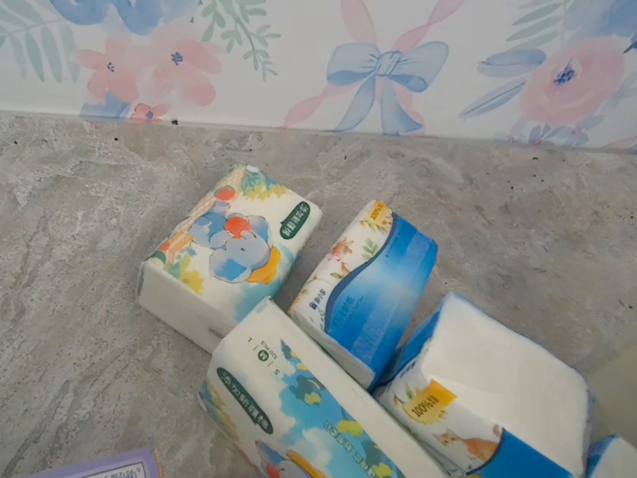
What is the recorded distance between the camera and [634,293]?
59.4 cm

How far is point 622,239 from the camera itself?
25.49 inches

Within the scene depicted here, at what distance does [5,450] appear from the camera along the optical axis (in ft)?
0.936

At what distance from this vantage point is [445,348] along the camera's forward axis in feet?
0.957

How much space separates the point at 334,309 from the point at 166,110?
317 mm

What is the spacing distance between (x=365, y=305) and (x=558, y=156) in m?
0.490

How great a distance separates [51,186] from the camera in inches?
16.11

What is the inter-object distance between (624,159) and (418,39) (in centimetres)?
37.9

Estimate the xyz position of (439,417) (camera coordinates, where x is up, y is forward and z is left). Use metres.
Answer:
(-0.090, 0.286, -0.062)

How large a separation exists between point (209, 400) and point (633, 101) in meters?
0.721

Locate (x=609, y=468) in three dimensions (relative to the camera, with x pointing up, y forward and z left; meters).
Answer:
(-0.108, 0.282, -0.142)

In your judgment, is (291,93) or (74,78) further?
(291,93)

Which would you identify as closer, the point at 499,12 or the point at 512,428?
the point at 512,428

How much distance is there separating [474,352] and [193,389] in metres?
0.191

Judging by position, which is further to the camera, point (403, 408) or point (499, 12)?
point (499, 12)

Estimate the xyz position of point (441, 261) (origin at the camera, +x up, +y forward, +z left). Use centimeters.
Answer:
(-2.1, 52.3, -11.6)

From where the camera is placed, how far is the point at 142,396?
337 millimetres

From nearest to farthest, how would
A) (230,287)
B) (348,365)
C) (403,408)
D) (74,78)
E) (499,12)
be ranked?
(403,408)
(348,365)
(230,287)
(74,78)
(499,12)

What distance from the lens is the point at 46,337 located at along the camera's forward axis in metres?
0.333

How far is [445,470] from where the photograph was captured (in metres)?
0.308

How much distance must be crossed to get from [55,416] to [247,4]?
1.245 ft

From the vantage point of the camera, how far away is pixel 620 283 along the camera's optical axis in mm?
598

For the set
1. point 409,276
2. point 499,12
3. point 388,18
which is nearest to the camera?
point 409,276
